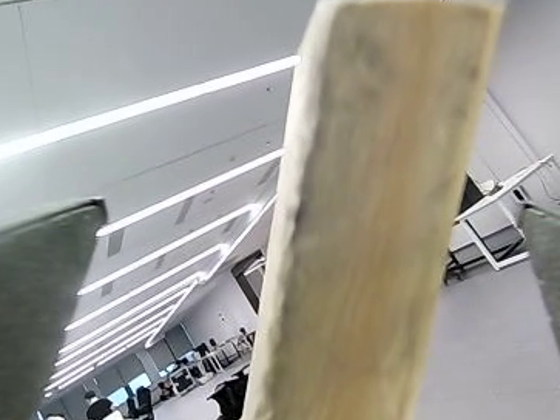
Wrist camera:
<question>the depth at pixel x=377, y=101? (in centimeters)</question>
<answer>7.7 centimeters or so.</answer>
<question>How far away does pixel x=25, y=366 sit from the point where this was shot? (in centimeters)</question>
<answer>8.2 centimeters from the camera.</answer>
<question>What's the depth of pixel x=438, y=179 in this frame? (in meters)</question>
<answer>Close to 0.082 meters.</answer>
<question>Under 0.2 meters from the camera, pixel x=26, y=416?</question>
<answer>Yes</answer>
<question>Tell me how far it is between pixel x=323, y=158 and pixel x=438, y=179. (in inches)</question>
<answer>The distance is about 0.9 inches.</answer>
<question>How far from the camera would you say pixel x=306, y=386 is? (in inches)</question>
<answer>The depth is 3.4 inches.</answer>
